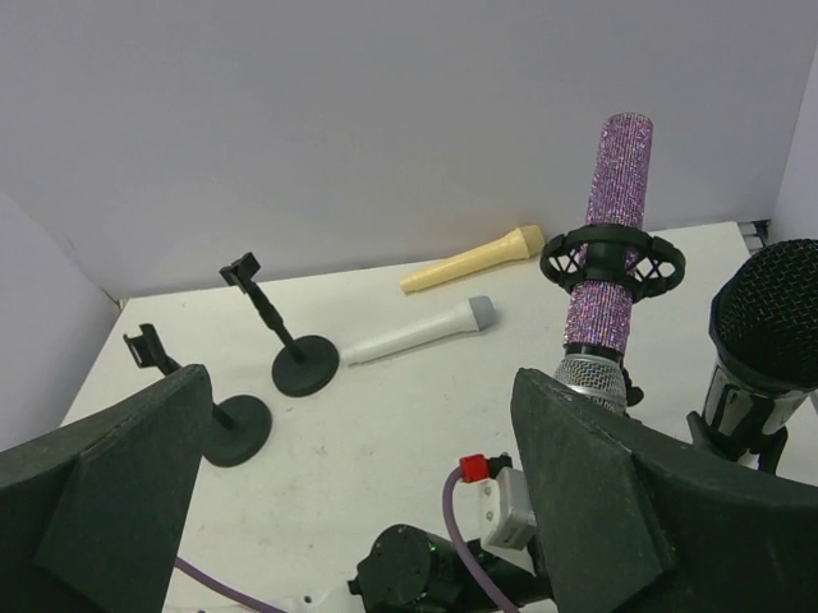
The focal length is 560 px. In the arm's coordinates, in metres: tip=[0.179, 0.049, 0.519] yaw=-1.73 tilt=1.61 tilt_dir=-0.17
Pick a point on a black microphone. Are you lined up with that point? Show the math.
Black microphone: at (794, 312)
Spot straight below the gripper: below the picture
Error right in the picture ≈ 0.132 m
Error up in the picture ≈ 0.032 m
Picture right, in the arm's axes = (cos(yaw), sin(yaw)) = (cos(-1.73), sin(-1.73)) = (-0.159, -0.987)
Picture up, in the arm's axes = (-sin(yaw), cos(yaw)) = (0.987, -0.159)
Move = error right × picture right + error up × picture up = 0.132 × (-0.159, -0.987) + 0.032 × (0.987, -0.159) = (0.011, -0.135) m
New position = tip + move = (0.179, 0.049) + (0.011, -0.135) = (0.190, -0.086) m
Distance to move = √(0.011² + (-0.135)²) = 0.135 m
Lined up (within 0.02 m)? 0.135 ≥ 0.02, so no
